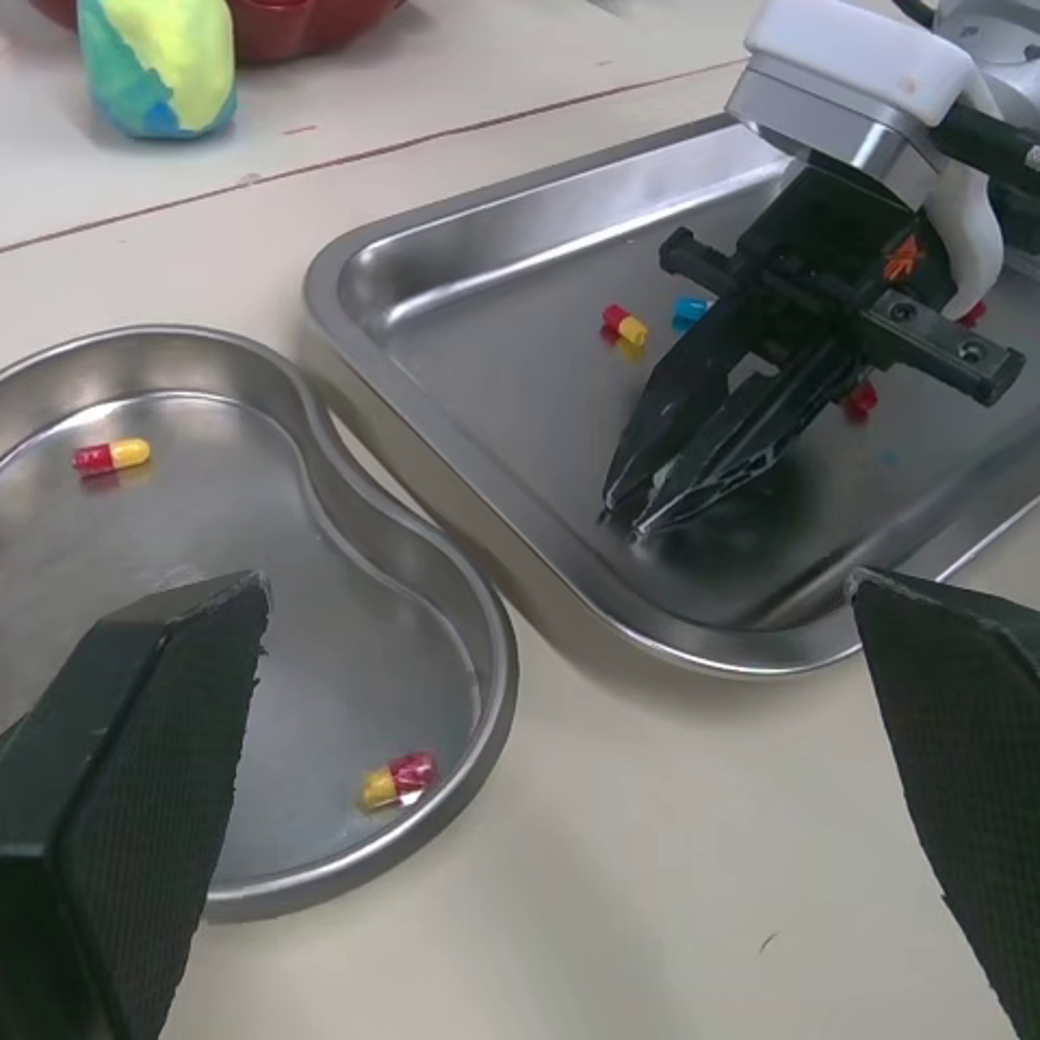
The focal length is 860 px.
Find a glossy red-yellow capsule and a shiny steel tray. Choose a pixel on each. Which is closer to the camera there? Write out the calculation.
Glossy red-yellow capsule: at (126, 453), depth ≈ 24.0 cm
Shiny steel tray: at (458, 304), depth ≈ 30.6 cm
Comparison: 24.0 < 30.6
Closer to the camera: glossy red-yellow capsule
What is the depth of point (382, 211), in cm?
34.1
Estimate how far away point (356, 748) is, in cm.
18.8
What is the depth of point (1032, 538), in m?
0.24
